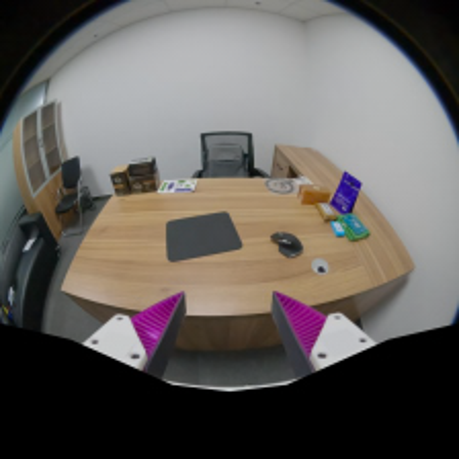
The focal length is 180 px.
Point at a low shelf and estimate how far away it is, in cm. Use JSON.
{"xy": [138, 179], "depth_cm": 80.5}
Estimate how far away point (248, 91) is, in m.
1.449
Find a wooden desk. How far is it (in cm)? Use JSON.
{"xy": [144, 263], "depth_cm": 54.3}
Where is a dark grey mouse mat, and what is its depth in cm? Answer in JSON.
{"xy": [199, 238], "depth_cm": 63.1}
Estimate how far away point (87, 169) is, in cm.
177.6
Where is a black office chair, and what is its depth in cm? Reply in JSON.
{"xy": [224, 156], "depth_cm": 127.8}
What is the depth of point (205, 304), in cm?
45.4
